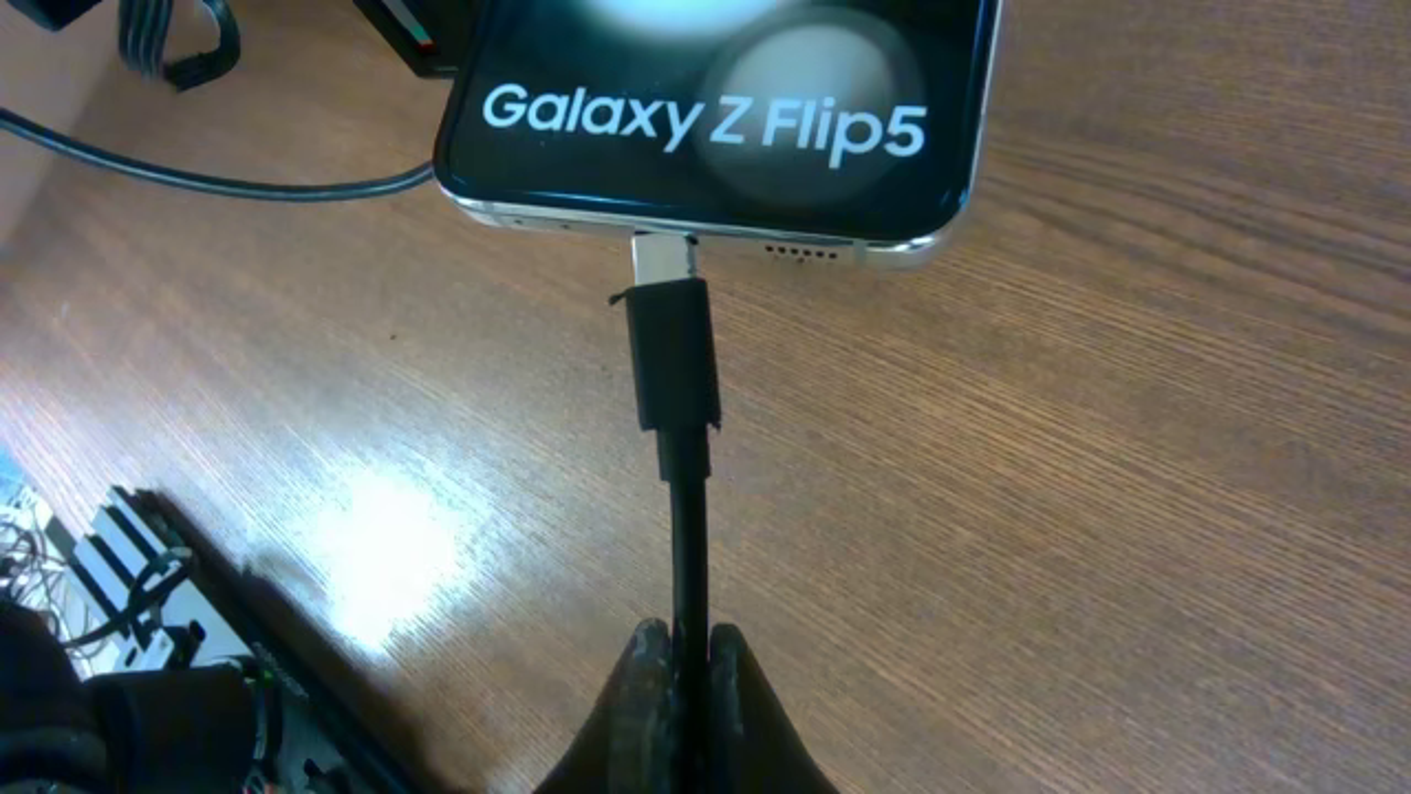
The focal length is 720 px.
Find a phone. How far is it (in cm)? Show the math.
Pixel: (717, 120)
Edges: (439, 132), (982, 132)
Size in pixels = 982 - 439 = 543 px
Real size ≈ 6.9 cm
Depth = focal length · real size / size in pixels = 720 · 6.9 / 543 = 9.1 cm
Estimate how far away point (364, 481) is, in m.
0.377
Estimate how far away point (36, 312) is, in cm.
57.0
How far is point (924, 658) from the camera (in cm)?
24.9
